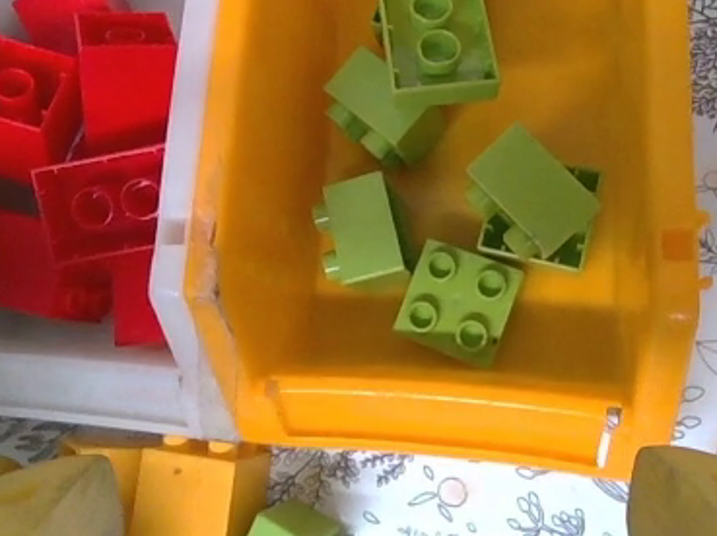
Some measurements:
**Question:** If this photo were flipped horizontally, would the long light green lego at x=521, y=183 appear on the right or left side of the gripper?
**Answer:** left

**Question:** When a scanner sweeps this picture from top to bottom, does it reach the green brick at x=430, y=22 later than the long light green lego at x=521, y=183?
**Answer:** no

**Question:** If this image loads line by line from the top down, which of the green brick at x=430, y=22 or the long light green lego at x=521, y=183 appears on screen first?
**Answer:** the green brick

